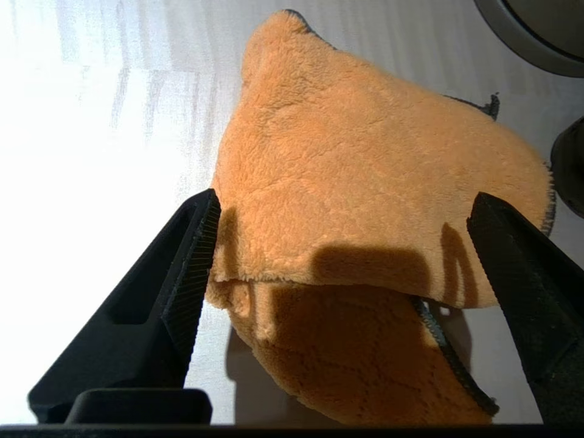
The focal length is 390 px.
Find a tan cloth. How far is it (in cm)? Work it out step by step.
Position in the image: (361, 159)
Edge pixels: (318, 410), (410, 83)
Size in the image = sqrt((410 - 318)**2 + (410 - 83)**2) = 340 px
Physical size ~ 15.1 cm
Depth = focal length * physical size / size in the image = 390 * 15.1 / 340 = 17.3 cm
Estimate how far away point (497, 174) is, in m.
0.18
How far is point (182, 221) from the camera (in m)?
0.10
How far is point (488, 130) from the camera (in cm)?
18.0
